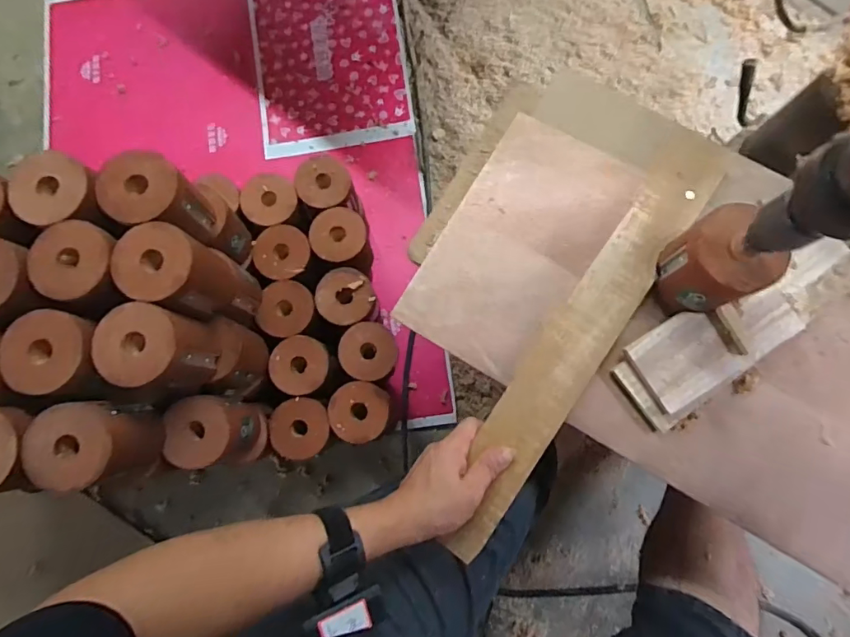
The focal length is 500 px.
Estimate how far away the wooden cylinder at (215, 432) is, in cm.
59.7
